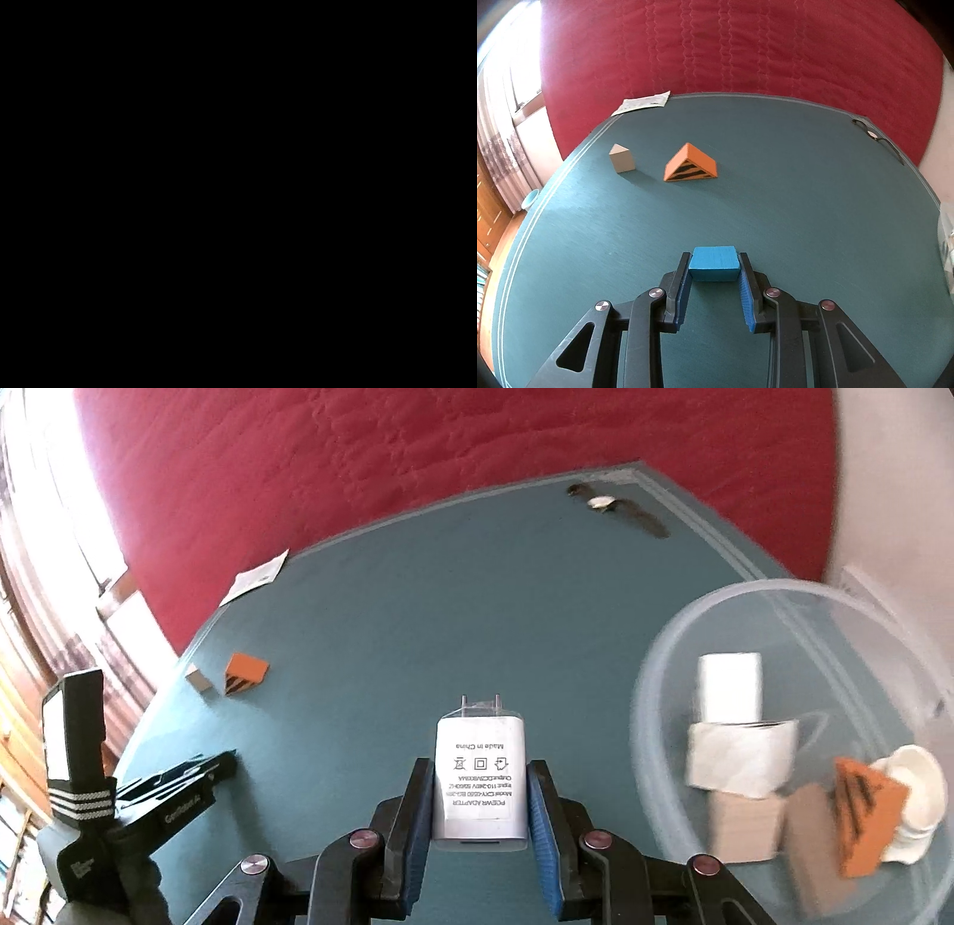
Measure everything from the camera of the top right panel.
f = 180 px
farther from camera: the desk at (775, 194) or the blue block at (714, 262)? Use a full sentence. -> In terms of distance to the camera, between the desk at (775, 194) and the blue block at (714, 262) the larger belongs to the desk.
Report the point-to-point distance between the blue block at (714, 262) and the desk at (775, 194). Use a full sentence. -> The blue block at (714, 262) and the desk at (775, 194) are 10.1 cm apart.
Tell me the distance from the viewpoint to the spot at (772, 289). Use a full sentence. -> The spot at (772, 289) has a depth from the camera of 8.0 cm.
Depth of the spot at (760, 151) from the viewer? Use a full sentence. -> From where the picture was taken, the spot at (760, 151) is about 22.5 cm away.
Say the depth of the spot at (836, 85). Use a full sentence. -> The distance from the camera to the spot at (836, 85) is 36.8 cm.
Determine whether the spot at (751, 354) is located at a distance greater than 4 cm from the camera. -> Yes.
